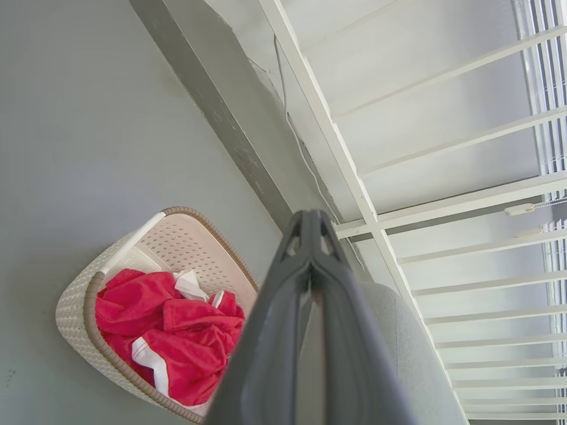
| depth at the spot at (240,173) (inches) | 31 |
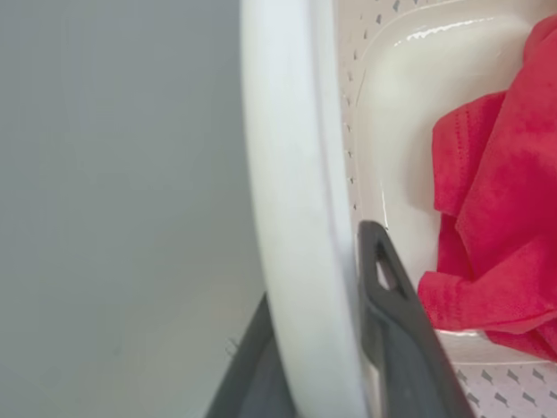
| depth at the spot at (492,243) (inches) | 6 |
